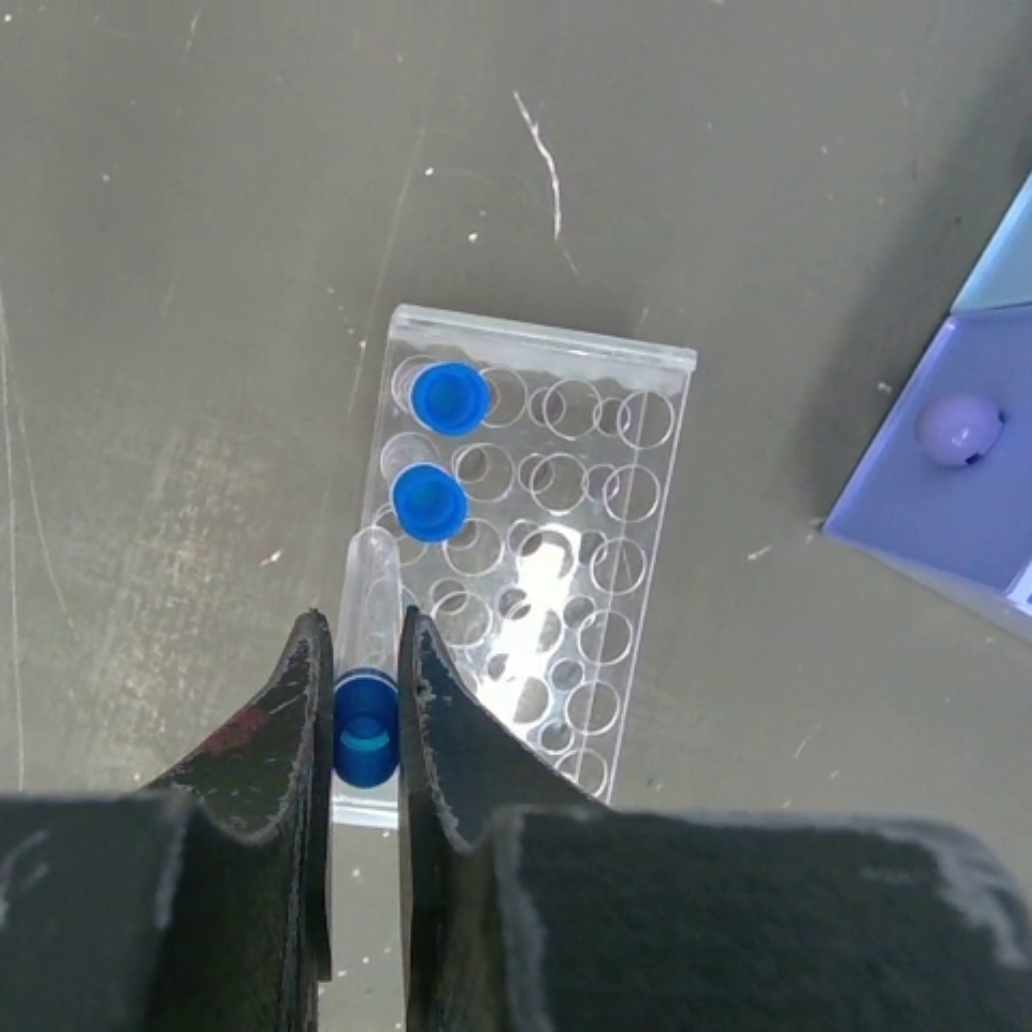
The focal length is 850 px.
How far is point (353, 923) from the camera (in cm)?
8.0
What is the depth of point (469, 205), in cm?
23.3
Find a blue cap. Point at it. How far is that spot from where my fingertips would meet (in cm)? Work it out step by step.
Where the fingertips would meet: at (376, 637), depth ≈ 14.9 cm
Blue cap: at (452, 398), depth ≈ 14.6 cm
Forward = object depth - fingertip depth = 14.6 - 14.9 = -0.3 cm
Right of the fingertips ≈ 1.3 cm
Down from the fingertips ≈ -4.2 cm
Total distance = √(forward² + right² + down²) = √((-0.3)² + 1.3² + (-4.2)²) = 4.4 cm
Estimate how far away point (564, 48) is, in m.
0.229
